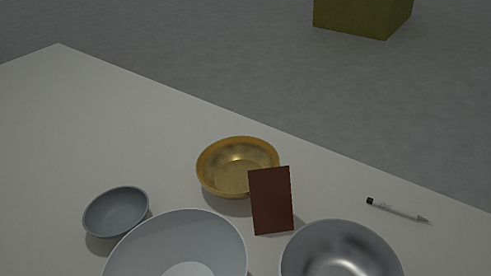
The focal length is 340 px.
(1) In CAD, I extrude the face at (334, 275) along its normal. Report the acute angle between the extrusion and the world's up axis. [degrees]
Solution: 0 degrees
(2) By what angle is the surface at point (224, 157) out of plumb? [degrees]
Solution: 55 degrees
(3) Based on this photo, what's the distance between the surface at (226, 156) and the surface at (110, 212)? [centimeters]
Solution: 20.5 cm
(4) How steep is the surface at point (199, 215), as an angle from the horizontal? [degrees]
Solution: 67 degrees
